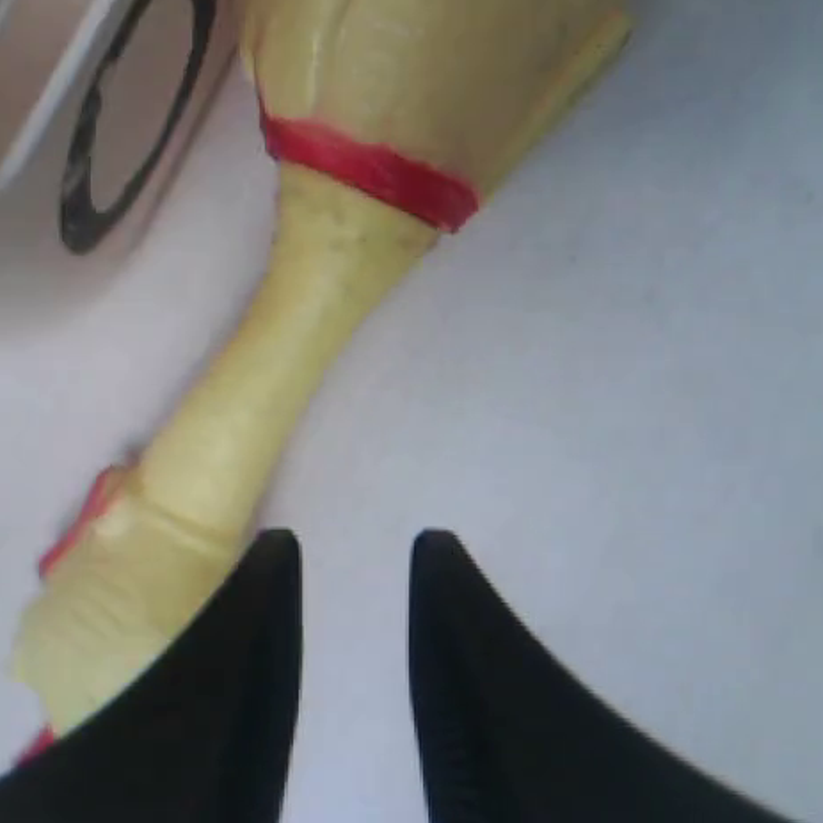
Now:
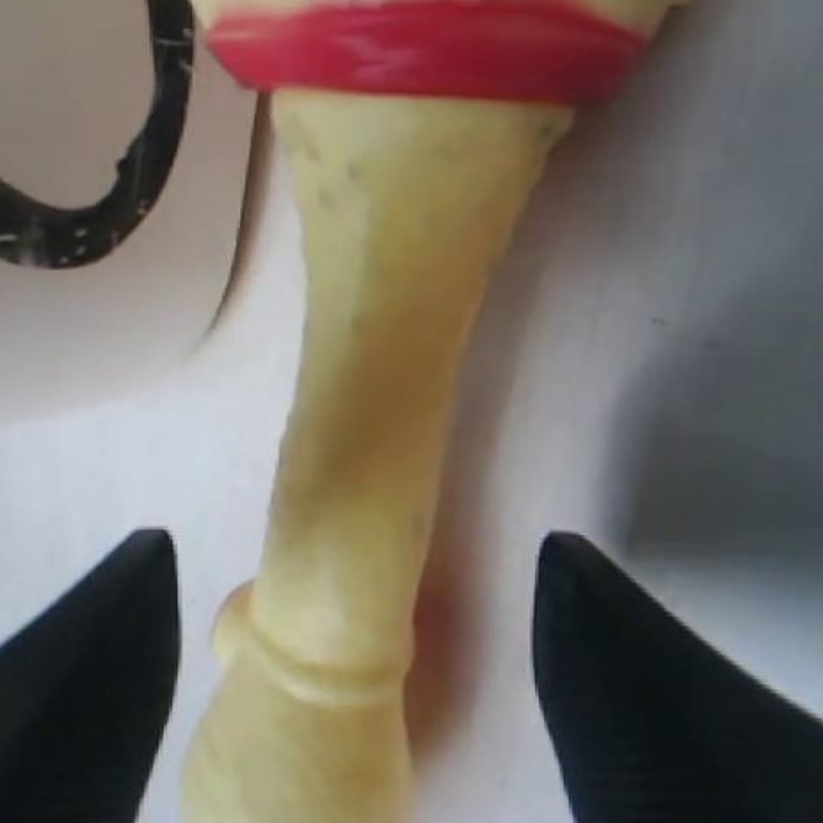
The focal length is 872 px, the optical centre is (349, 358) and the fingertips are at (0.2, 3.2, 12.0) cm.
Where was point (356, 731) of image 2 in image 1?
[217, 573]
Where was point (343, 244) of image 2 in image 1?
[338, 273]
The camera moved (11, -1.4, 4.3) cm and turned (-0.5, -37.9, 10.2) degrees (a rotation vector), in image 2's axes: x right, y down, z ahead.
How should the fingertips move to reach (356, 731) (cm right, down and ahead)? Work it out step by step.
In image 1: (217, 573)
Lens distortion: small
With the camera's turn undone = (217, 573) rotated by (0.5, 37.9, -10.2) degrees = (884, 561)
Parallax in x = 884 - 356 = 528 px
Pixels from centre = 884 - 349 = 535 px
Depth = (focal length * move right - pixels from centre * move ahead) / parallax = (872 * 11 - 535 * 4.3) / 528 = (9592 - 2300.5) / 528 = 7291.5 / 528 = 13.8 cm
Right of the camera = (x - centre x) * depth / focal length = (356 - 349) * 13.8 / 872 = 0.1 cm
Down from the camera = (y - centre y) * depth / focal length = (731 - 358) * 13.8 / 872 = 5.9 cm
Offset = (right, down, depth) - fingertips = (0.1, 5.9, 13.8) - (0.2, 3.2, 12.0) = (-0.1, 2.7, 1.8) cm
Is that point where the fingertips would close? no
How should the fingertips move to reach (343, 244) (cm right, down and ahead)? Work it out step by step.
In image 1: (338, 273)
Lens distortion: small
With the camera's turn undone = (338, 273) rotated by (0.5, 37.9, -10.2) degrees = (984, 186)
Parallax in x = 984 - 343 = 641 px
Pixels from centre = 984 - 349 = 635 px
Depth = (focal length * move right - pixels from centre * move ahead) / parallax = (872 * 11 - 635 * 4.3) / 641 = (9592 - 2730.5) / 641 = 6861.5 / 641 = 10.7 cm
Right of the camera = (x - centre x) * depth / focal length = (343 - 349) * 10.7 / 872 = -0.1 cm
Down from the camera = (y - centre y) * depth / focal length = (244 - 358) * 10.7 / 872 = -1.4 cm
Offset = (right, down, depth) - fingertips = (-0.1, -1.4, 10.7) - (0.2, 3.2, 12.0) = (-0.3, -4.6, -1.3) cm
Is that point where the fingertips would close? no
